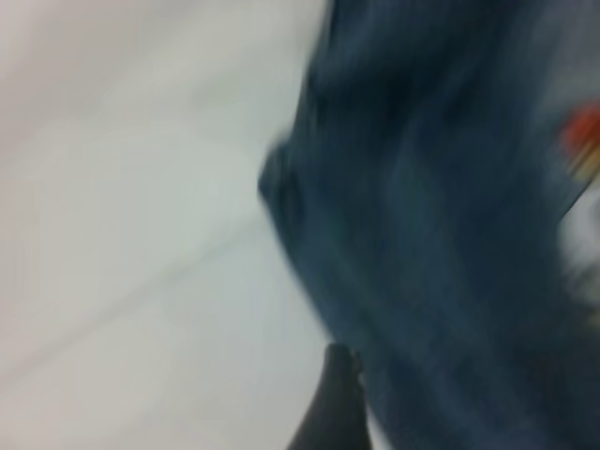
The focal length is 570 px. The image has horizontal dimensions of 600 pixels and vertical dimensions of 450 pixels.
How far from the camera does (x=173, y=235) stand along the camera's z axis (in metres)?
0.279

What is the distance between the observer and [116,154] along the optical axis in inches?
11.81

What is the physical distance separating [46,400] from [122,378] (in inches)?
1.61

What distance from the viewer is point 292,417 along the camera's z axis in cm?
24.1

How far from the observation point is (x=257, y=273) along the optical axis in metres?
0.262

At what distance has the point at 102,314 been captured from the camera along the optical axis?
280 mm

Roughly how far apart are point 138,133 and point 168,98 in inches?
0.94

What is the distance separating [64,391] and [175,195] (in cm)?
10.8

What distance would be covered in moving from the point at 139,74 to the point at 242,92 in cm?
6.2

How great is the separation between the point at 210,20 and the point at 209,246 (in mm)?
123

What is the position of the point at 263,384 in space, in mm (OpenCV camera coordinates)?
(-13, 67, 247)

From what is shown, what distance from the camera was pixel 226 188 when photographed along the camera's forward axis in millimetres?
277

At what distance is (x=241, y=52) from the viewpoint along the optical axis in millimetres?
293

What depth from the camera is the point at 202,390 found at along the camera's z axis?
0.833 ft

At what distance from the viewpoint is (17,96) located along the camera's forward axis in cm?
32.8

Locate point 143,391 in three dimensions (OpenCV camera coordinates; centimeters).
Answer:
(-6.9, 7.4, 26.3)

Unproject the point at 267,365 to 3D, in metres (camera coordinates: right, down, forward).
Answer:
(-0.012, 0.059, 0.249)

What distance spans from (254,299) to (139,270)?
0.206ft
